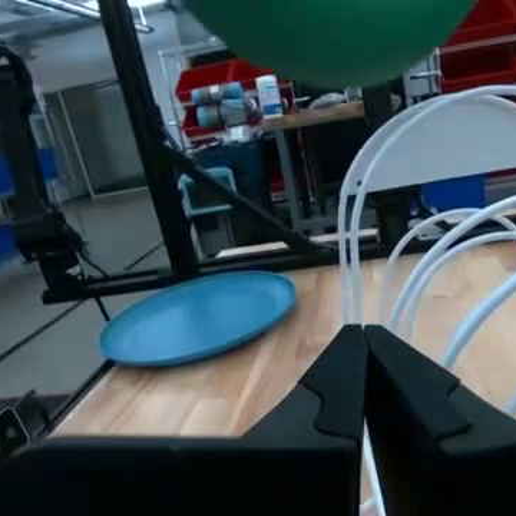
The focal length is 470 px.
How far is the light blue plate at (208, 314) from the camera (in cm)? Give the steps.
Real span ≈ 25.1 cm
Edge pixels: (102, 346), (294, 292)
Span in pixels = sqrt((294 - 102)^2 + (346 - 292)^2) = 199 px
Depth = focal length * real span / span in pixels = 470 * 25.1 / 199 = 59.3 cm
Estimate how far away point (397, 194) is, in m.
0.713
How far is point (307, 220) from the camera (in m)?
2.716
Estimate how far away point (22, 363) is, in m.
2.518
